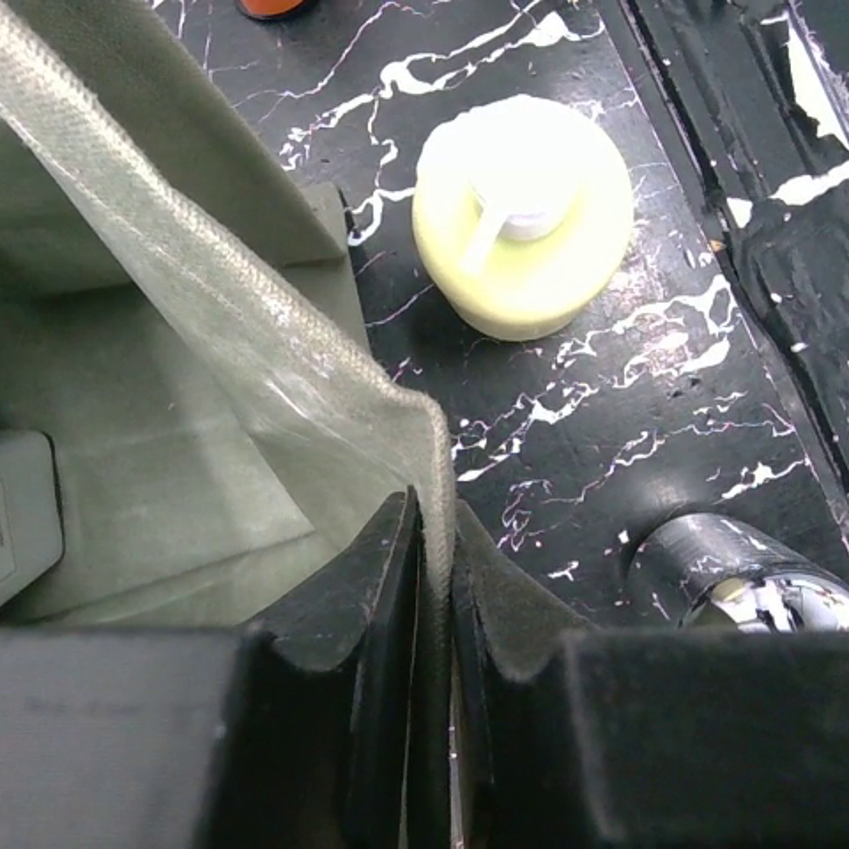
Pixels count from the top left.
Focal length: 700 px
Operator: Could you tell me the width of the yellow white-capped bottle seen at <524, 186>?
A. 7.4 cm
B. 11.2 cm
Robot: A
